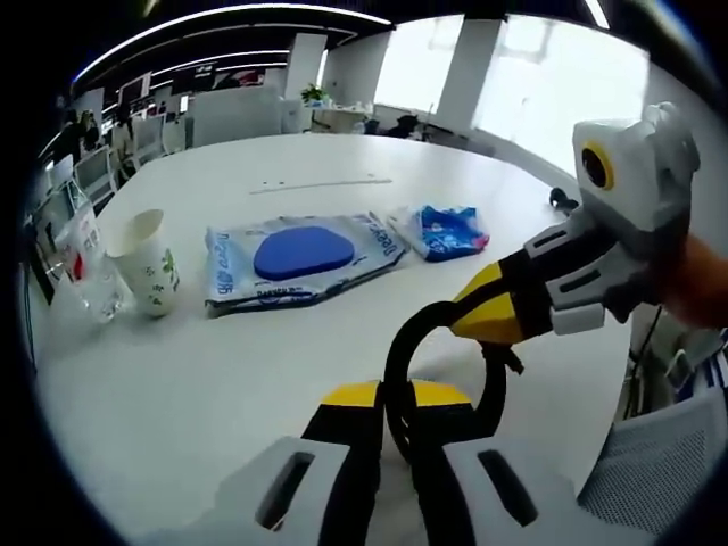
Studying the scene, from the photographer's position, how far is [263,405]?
0.134 m

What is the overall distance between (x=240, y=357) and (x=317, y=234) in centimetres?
16.3

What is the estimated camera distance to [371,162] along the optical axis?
1.929ft

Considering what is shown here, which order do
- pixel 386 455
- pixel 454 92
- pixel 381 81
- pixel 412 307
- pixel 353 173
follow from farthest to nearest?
pixel 381 81
pixel 454 92
pixel 353 173
pixel 412 307
pixel 386 455

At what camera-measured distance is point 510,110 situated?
1816 mm

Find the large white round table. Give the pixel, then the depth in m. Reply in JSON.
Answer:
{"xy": [284, 375], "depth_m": 0.155}

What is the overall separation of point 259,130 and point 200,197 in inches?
32.71

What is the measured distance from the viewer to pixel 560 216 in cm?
71.9

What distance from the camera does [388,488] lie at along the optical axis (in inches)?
4.30

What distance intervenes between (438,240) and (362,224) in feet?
0.329

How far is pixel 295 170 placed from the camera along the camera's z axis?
458 millimetres

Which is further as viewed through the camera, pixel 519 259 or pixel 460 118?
pixel 460 118

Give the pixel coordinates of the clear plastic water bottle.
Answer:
[84, 256]

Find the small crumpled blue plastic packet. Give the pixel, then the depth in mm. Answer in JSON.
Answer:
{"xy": [448, 230], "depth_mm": 337}

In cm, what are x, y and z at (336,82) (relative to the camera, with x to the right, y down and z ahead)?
(-117.6, -461.7, 412.1)

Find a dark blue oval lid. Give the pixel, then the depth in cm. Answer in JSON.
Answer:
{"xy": [302, 259], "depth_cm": 23.3}

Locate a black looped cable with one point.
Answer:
(445,364)

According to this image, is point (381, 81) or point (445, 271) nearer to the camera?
point (445, 271)

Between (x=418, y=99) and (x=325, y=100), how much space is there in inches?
51.39

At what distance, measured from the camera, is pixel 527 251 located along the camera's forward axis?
0.144 meters

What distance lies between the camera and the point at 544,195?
952 mm

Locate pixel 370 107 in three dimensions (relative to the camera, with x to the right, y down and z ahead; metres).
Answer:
(-0.221, -2.346, 2.654)
